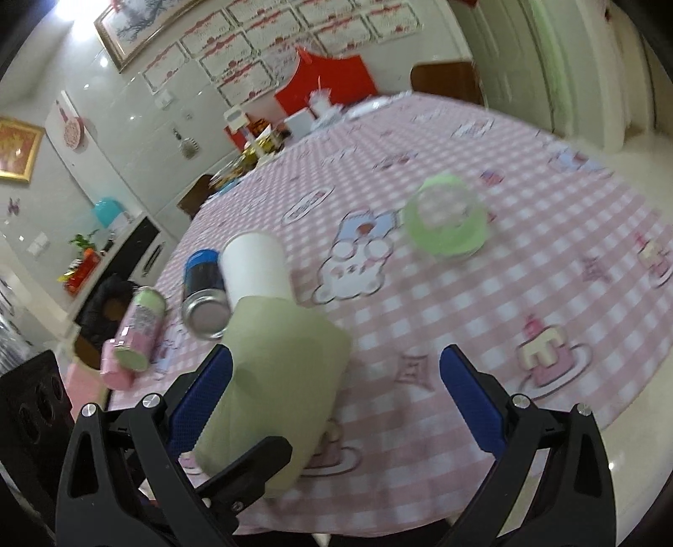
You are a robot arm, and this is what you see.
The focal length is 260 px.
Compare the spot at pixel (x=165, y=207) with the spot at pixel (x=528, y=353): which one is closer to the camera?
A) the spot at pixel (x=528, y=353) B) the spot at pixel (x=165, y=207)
A
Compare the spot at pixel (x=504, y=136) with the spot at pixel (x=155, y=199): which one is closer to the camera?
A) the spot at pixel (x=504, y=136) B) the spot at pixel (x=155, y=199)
A
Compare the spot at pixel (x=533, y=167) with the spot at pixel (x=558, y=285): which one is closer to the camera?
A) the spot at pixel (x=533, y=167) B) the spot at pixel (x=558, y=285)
B
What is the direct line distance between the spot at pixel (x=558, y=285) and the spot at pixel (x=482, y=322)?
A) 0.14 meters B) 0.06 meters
B
